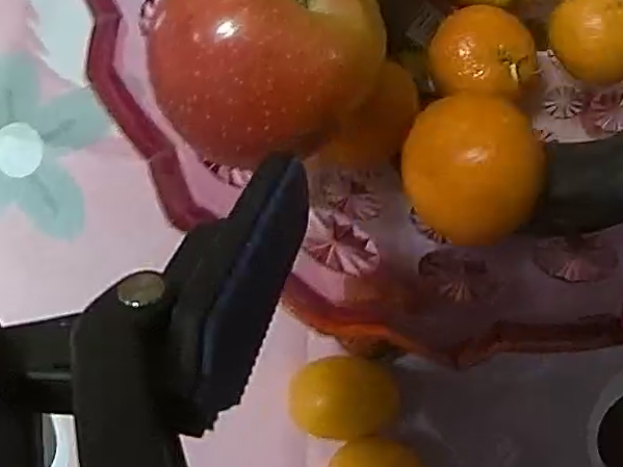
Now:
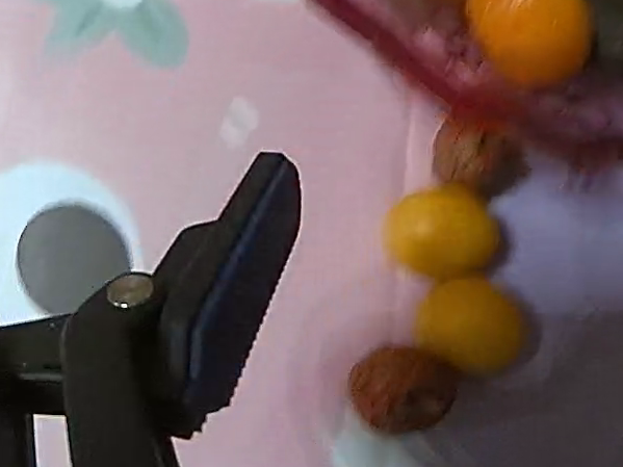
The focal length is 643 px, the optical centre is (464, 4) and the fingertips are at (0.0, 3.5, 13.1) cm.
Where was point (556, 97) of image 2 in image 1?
[447, 273]
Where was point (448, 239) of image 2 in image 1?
[353, 402]
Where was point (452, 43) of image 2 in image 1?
[336, 223]
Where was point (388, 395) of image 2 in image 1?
out of view
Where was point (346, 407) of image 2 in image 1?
out of view
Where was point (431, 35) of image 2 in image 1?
[314, 218]
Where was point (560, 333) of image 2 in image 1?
out of view
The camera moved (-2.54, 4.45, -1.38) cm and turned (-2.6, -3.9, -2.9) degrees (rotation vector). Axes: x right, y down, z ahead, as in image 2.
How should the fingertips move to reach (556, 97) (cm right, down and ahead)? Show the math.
Same point in image 1: (447, 273)
Lens distortion: too large to triangulate
Depth ≈ 20.5 cm
Right of the camera = (x - centre x) · depth / focal length = (556 - 464) · 20.5 / 643 = 2.9 cm
Down from the camera = (y - centre y) · depth / focal length = (97 - 4) · 20.5 / 643 = 3.0 cm
From the fingertips = (right, down, depth) - fingertips = (2.9, 3.0, 20.5) - (0.0, 3.5, 13.1) = (2.9, -0.5, 7.4) cm
Would closing now pinch that exact spot? no
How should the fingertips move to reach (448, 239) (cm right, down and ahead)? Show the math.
Same point in image 1: (353, 402)
Lens distortion: too large to triangulate
Depth ≈ 19.2 cm
Right of the camera ≈ -0.5 cm
Down from the camera ≈ 7.4 cm
From the fingertips = (right, down, depth) - fingertips = (-0.5, 7.4, 19.2) - (0.0, 3.5, 13.1) = (-0.5, 3.9, 6.1) cm
Would closing now pinch that exact spot? no
